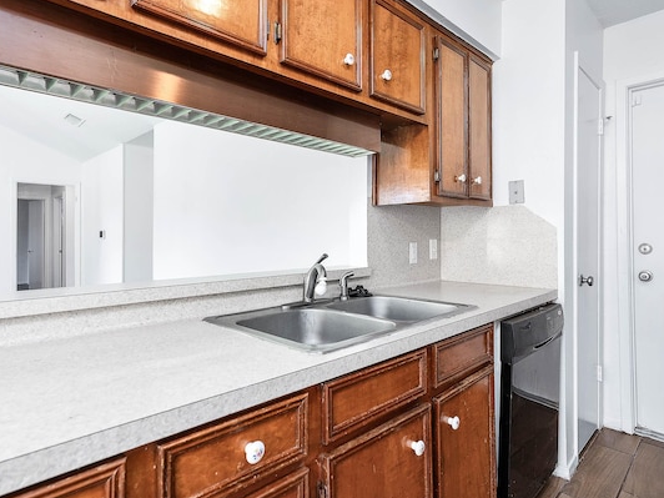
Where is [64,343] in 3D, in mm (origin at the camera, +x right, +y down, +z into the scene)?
(-668, 236, 1006)

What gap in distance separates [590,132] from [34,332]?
8.92ft

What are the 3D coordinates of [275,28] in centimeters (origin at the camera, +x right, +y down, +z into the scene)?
(-17, -64, 117)

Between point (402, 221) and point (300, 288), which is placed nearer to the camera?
point (300, 288)

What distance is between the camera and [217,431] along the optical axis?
71cm

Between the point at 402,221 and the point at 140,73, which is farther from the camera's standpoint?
the point at 402,221

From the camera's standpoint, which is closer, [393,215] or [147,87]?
[147,87]

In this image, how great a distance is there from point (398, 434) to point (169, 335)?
0.67 meters

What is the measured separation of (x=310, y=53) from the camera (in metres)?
1.27

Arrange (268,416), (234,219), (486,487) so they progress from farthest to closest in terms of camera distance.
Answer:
(234,219) → (486,487) → (268,416)

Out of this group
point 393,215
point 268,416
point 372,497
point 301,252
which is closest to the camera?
point 268,416

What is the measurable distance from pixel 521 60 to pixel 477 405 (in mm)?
1738

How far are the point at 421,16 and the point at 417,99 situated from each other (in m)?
0.35

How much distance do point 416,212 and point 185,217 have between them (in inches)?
106

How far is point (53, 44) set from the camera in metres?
0.91

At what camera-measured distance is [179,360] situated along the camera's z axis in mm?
874

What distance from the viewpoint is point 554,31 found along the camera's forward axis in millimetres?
2003

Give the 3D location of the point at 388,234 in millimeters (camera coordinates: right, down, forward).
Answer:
(287, -76, 2054)

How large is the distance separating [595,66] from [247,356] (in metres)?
2.62

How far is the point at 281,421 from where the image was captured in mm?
820

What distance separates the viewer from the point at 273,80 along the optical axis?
132 cm

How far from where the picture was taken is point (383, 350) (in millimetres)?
1027

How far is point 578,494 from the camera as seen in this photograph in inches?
74.4
